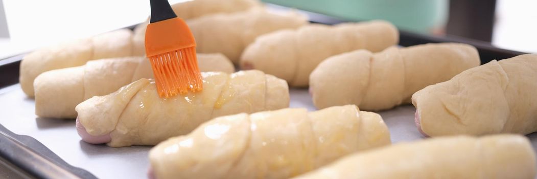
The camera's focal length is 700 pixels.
(1) From where this photo was taken, how far away is the surface at x=133, y=99? In millimeters, please.
Solution: That's 389 millimeters.
(2) The brush bristle — depth? In millimeters, please.
Solution: 392 millimeters from the camera.
(3) How far is the pink sausage tip at x=90, y=137 from where the picture was taken? In millimeters, please.
Solution: That's 390 millimeters.
(4) Find the distance between the dough wrapped sausage at x=178, y=111 and the camera. In millimeters, please.
Solution: Approximately 387 millimeters.
(5) distance camera the orange brush head
In millimeters, please.
Solution: About 391 millimeters.
